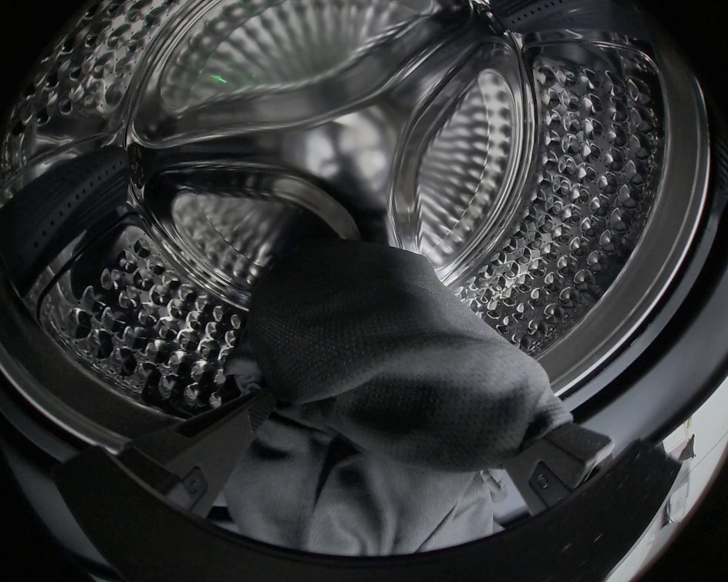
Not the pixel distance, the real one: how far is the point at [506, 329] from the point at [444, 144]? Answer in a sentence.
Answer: As the crow flies, the point at [506, 329] to the point at [444, 144] is 236 millimetres.
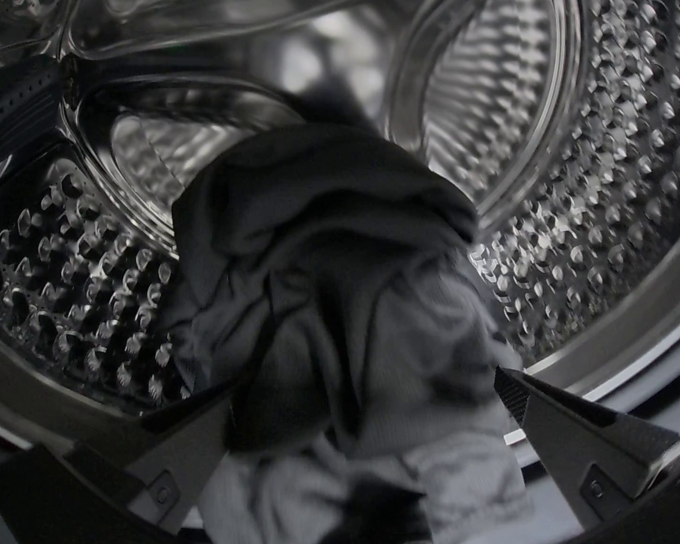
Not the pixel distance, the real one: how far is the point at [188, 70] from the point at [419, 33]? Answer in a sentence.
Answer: As the crow flies, the point at [188, 70] to the point at [419, 33] is 161 millimetres.
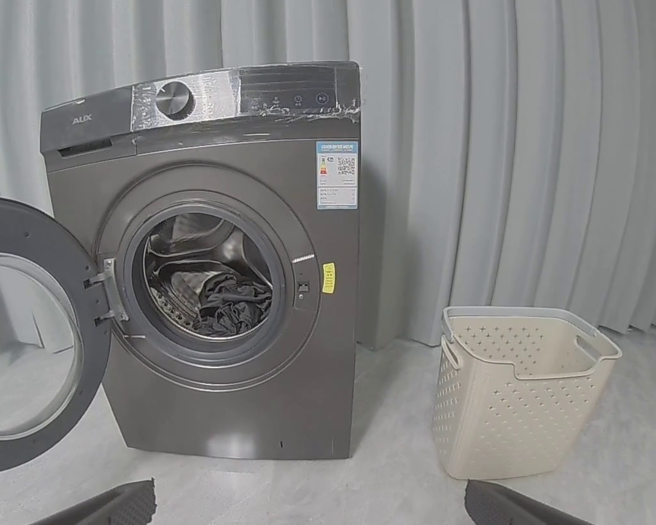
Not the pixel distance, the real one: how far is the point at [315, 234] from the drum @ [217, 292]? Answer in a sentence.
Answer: As the crow flies, the point at [315, 234] to the drum @ [217, 292] is 315 millimetres.
